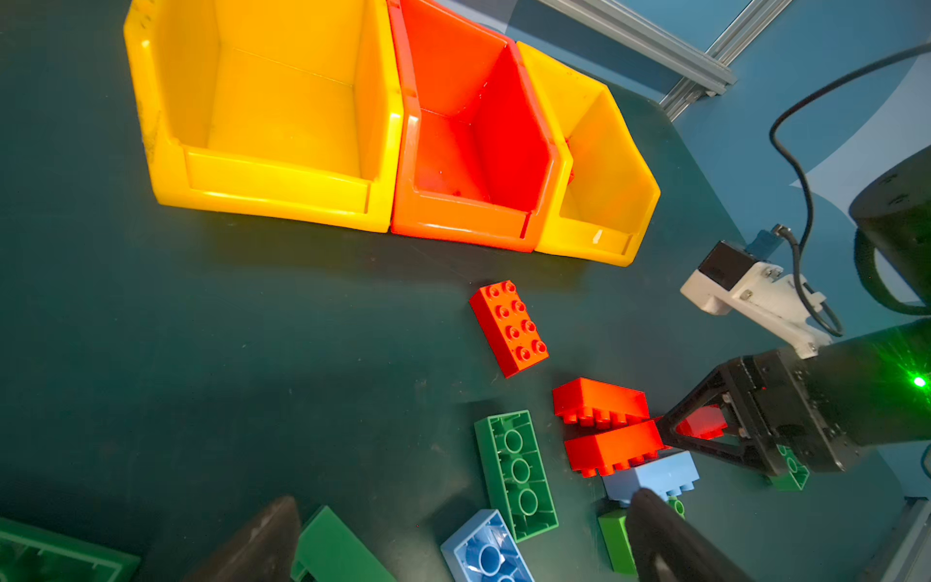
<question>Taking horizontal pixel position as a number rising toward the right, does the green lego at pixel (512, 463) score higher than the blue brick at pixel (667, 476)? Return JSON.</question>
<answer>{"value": "no"}</answer>
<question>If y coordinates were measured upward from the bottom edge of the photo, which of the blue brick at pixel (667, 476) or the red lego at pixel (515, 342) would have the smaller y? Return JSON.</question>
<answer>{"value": "the blue brick"}</answer>
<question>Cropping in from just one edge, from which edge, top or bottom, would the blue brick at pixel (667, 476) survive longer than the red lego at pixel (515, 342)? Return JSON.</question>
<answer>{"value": "top"}</answer>
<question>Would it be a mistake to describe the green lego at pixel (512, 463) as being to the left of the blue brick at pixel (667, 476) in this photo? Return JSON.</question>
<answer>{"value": "no"}</answer>
